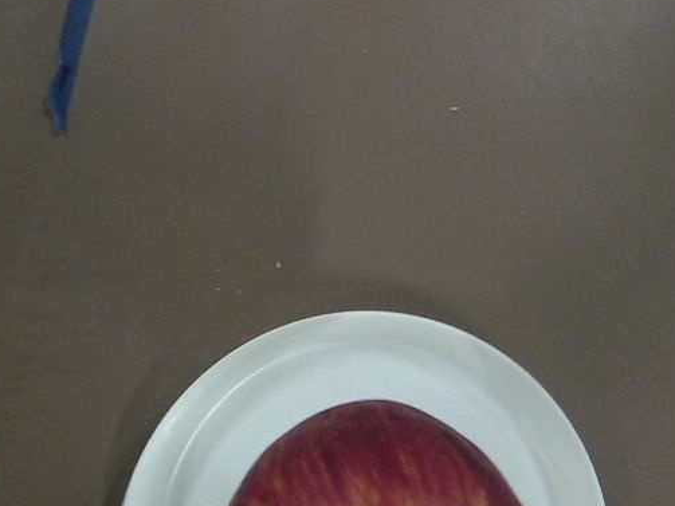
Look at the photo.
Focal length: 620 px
The surface at (172, 461) and the surface at (640, 203): which of them is farther from the lens?
(A) the surface at (640, 203) (B) the surface at (172, 461)
A
What's the distance from my viewpoint to the surface at (310, 16)?
(A) 0.191 m (B) 0.272 m
B
What's the camera's distance to the surface at (35, 70)?
(A) 0.125 m (B) 0.061 m (C) 0.257 m (D) 0.525 m
C
Say the depth of the surface at (483, 204).
(A) 0.131 m (B) 0.270 m (C) 0.064 m
B
How far is the surface at (175, 294) from where the picture was taken?
(A) 0.061 m (B) 0.254 m (C) 0.124 m (D) 0.030 m
B
Looking at this photo, what's the depth of the surface at (568, 187)?
(A) 2.294 m (B) 0.558 m (C) 1.132 m (D) 0.275 m
D
The surface at (172, 461) and the surface at (175, 294): distance?
(A) 0.065 m (B) 0.033 m
A
